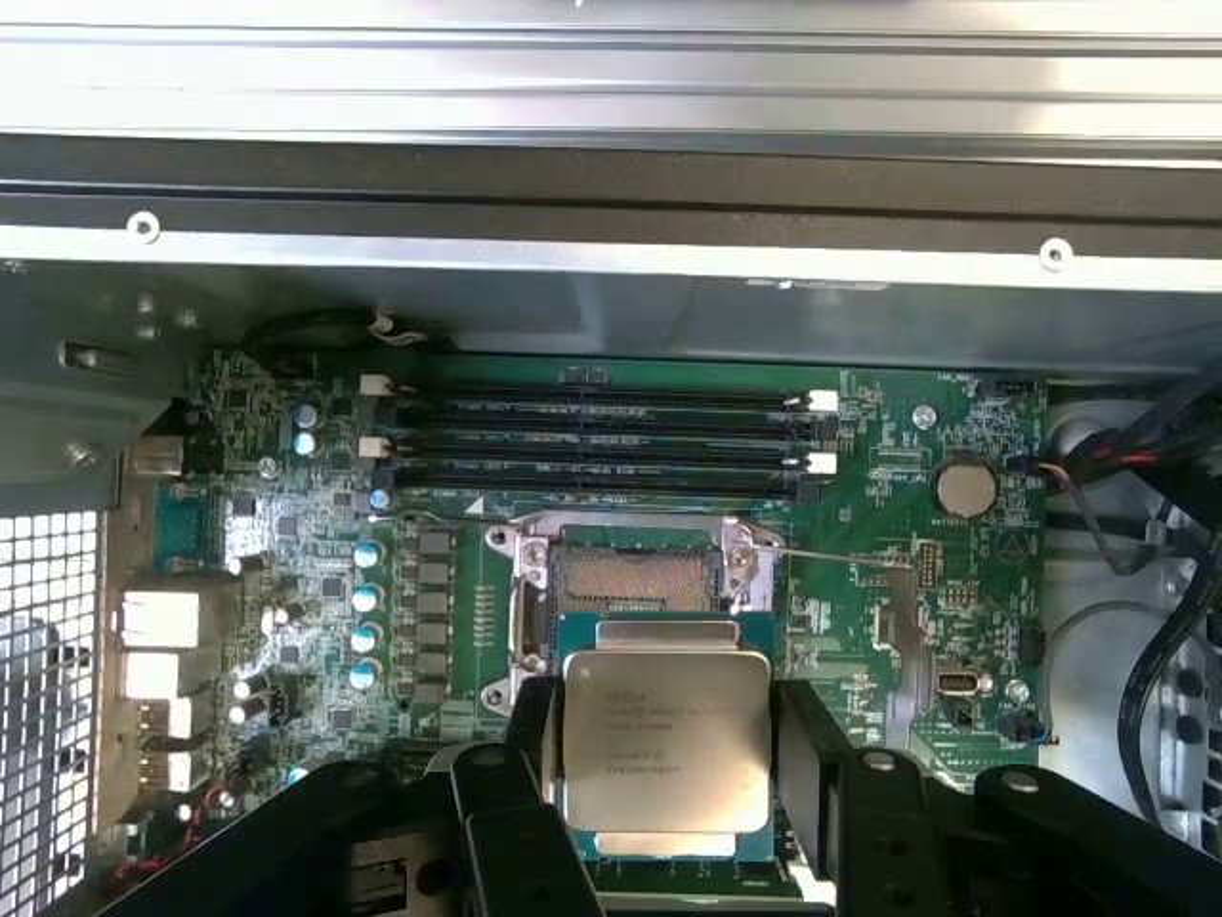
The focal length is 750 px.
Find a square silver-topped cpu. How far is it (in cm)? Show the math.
Pixel: (669, 734)
Edges: (667, 652), (667, 831)
Size in the image = 831 - 652 = 179 px
Physical size ≈ 3.2 cm
Distance = focal length * physical size / size in the image = 750 * 3.2 / 179 = 13.4 cm
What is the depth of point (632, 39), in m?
0.284
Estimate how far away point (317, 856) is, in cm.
8.6
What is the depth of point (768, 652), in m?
0.148
